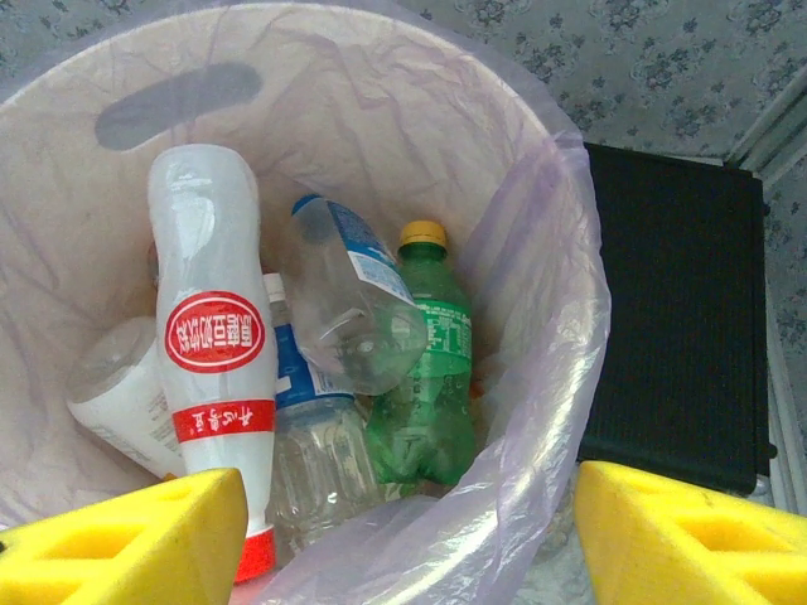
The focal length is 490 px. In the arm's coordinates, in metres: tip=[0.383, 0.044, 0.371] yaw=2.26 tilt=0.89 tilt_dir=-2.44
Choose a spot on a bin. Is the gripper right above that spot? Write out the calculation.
Bin: at (378, 88)
Where the gripper would land: (416, 507)
Error right in the image ≈ -0.014 m
Error up in the image ≈ 0.209 m
Image right, in the arm's axes = (cos(yaw), sin(yaw)) = (cos(2.26), sin(2.26)) = (-0.636, 0.772)
Image up, in the arm's axes = (-sin(yaw), cos(yaw)) = (-0.772, -0.636)
Move = error right × image right + error up × image up = -0.014 × (-0.636, 0.772) + 0.209 × (-0.772, -0.636) = (-0.152, -0.144) m
Goal = tip + move = (0.383, 0.044) + (-0.152, -0.144) = (0.231, -0.100) m
Distance to move = √((-0.152)² + (-0.144)²) = 0.209 m
Lined up (within 0.02 m)? 0.209 ≥ 0.02, so no
